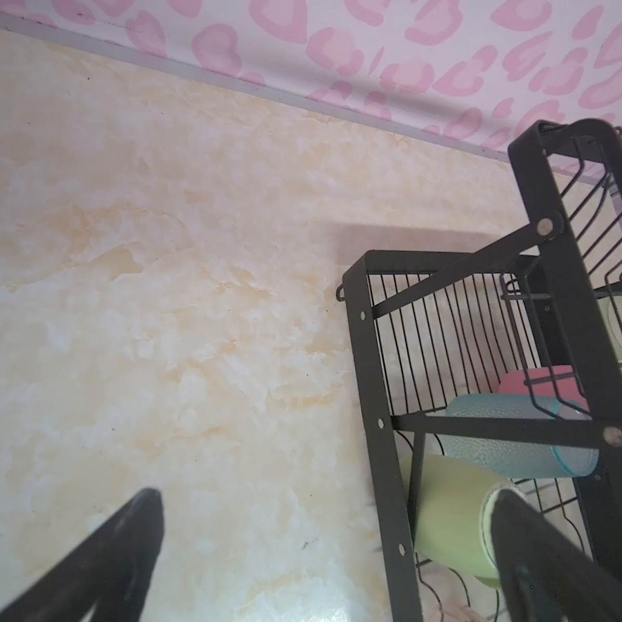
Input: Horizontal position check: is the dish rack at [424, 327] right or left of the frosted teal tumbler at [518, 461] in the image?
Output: left
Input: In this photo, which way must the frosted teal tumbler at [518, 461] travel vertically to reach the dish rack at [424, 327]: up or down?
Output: up
